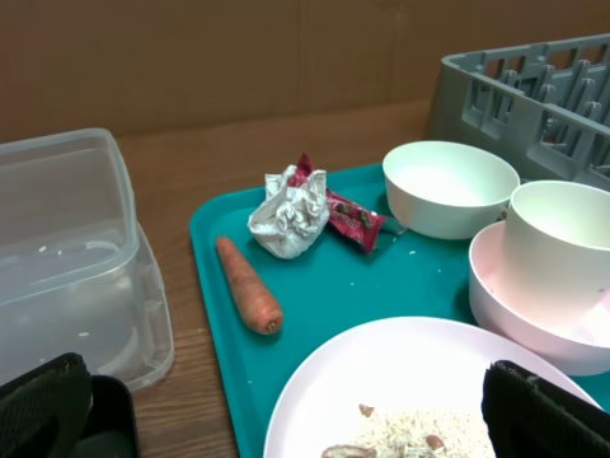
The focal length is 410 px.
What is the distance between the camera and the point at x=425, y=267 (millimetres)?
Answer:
approx. 354 mm
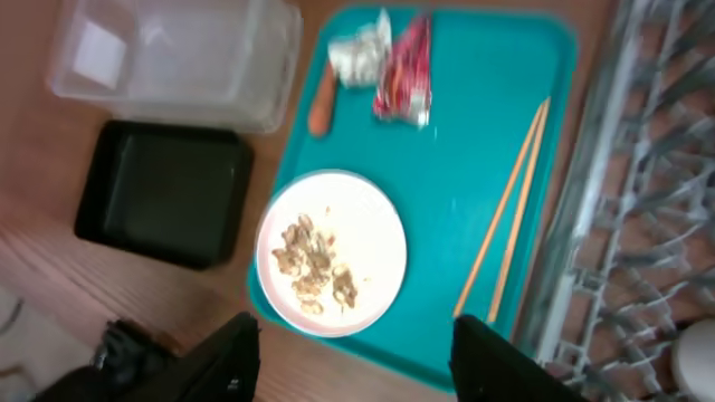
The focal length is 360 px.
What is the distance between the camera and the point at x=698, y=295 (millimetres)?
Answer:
approx. 317 mm
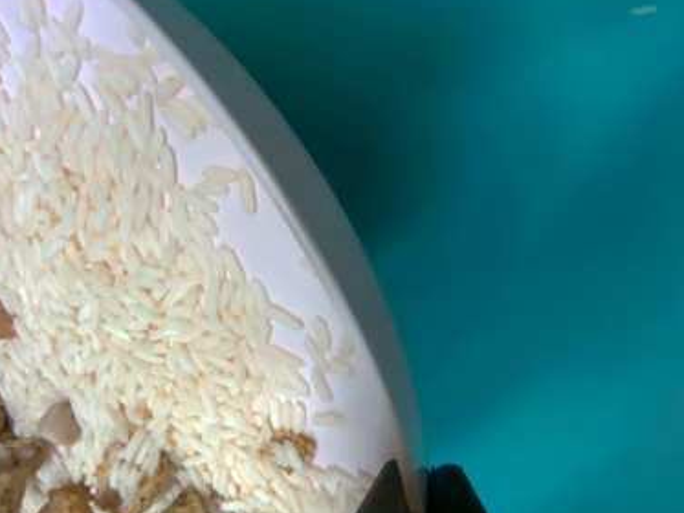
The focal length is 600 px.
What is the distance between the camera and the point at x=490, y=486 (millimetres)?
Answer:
approx. 216 mm
